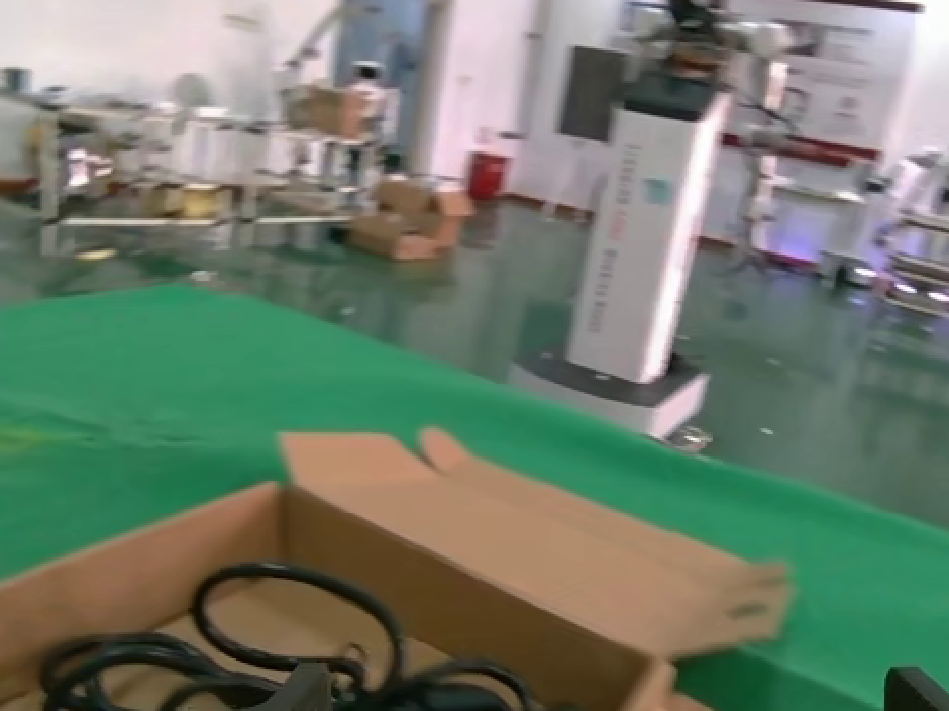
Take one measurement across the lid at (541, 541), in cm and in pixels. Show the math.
Physical span ≈ 31.1 cm
Endpoints: (282, 439), (774, 634)
Apparent span = √((774 - 282)² + (634 - 439)²) = 529 px
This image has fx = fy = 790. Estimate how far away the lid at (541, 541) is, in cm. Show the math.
Distance = focal length × physical span / apparent span = 790 × 31.1 / 529 = 46.4 cm
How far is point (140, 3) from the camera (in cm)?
446.5
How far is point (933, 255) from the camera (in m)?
5.710
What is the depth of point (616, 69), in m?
5.377
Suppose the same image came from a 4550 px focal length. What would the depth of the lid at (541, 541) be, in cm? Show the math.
Distance = focal length × physical span / apparent span = 4550 × 31.1 / 529 = 267.5 cm
